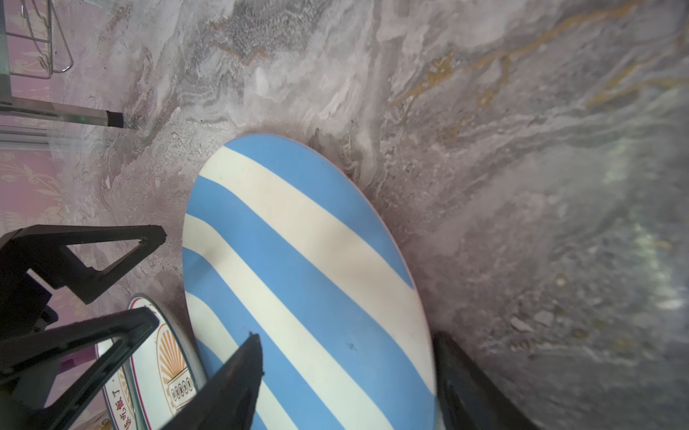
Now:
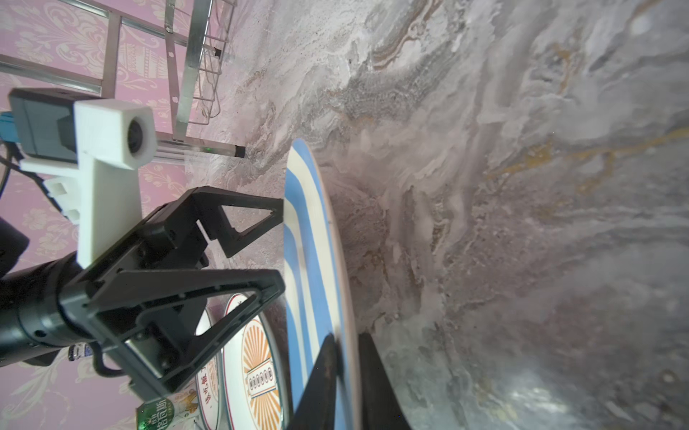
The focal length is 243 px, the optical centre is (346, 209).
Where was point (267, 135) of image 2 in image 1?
[147, 92]
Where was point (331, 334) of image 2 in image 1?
moved
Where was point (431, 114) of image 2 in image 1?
[328, 37]
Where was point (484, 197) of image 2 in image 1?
[391, 129]
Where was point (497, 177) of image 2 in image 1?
[402, 103]
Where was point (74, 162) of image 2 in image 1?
out of view
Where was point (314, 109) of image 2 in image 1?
[198, 49]
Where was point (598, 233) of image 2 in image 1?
[499, 148]
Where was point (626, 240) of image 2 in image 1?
[523, 151]
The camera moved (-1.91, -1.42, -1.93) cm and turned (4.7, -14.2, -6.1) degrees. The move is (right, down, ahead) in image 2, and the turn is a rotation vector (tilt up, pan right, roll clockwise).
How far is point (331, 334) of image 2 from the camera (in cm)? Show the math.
Match in image 1: it moved, so can't triangulate
Depth ≈ 9.0 cm
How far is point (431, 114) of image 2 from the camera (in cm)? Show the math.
Match in image 1: (328, 37)
Lens distortion: small, but non-square pixels can throw off triangulation
Depth ≈ 13.2 cm
